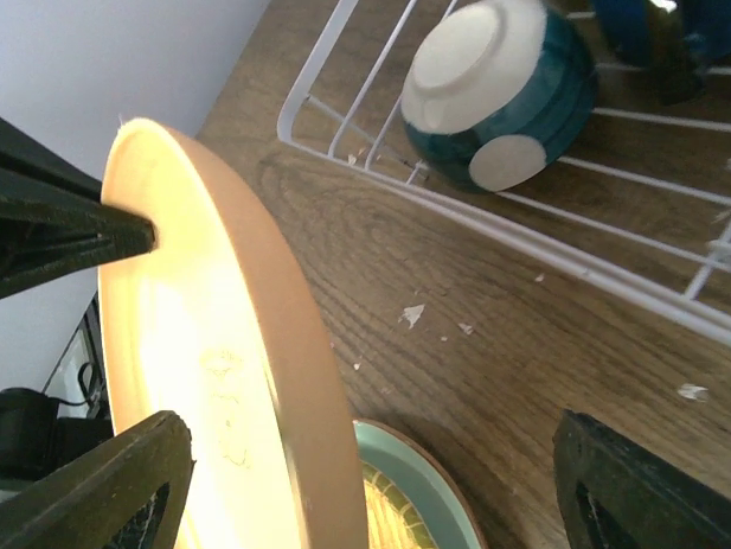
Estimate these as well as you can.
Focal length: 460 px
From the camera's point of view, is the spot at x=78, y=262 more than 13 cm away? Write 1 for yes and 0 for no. 1
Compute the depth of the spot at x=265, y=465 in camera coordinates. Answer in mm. The depth is 152 mm.
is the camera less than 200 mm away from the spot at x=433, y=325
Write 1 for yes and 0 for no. 0
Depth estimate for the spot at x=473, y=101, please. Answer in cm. About 24 cm from the camera.
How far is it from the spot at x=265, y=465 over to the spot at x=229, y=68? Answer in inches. About 27 in, straight-line.
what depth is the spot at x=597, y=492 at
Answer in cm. It's roughly 8 cm from the lens.
